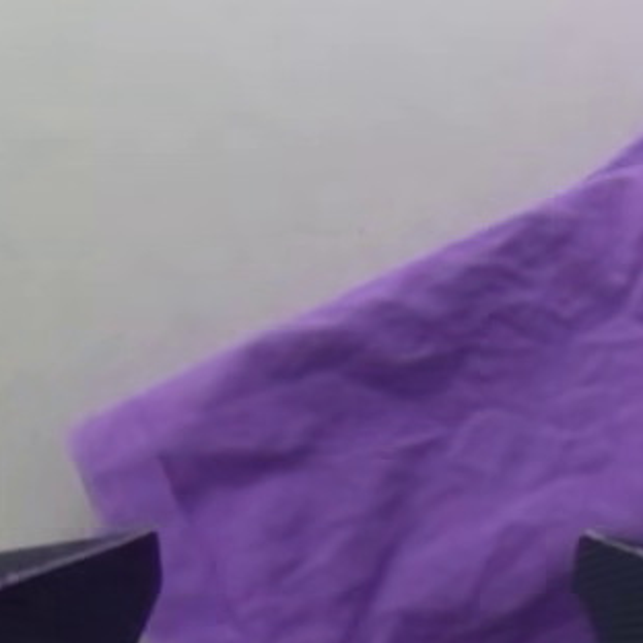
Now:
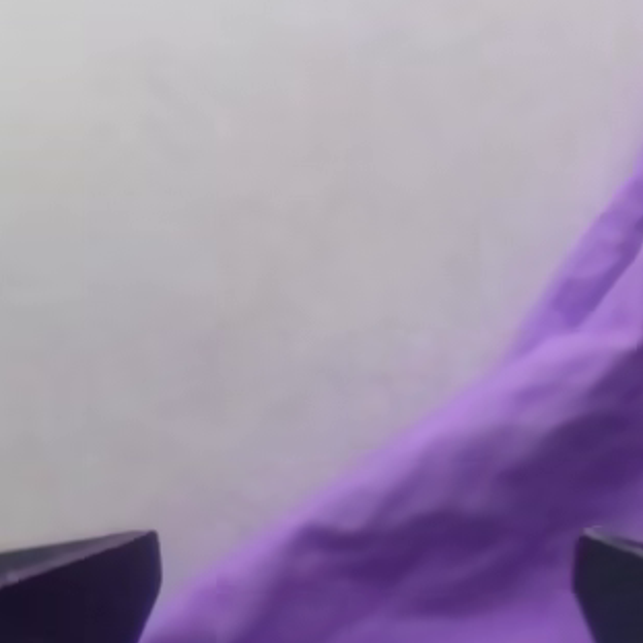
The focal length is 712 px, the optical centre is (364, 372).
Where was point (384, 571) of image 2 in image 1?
out of view
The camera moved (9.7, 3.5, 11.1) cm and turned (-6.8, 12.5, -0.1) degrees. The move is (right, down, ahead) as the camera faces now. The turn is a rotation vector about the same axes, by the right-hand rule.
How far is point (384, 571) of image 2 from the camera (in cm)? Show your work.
In image 1: out of view, so can't triangulate
Depth ≈ 12.9 cm
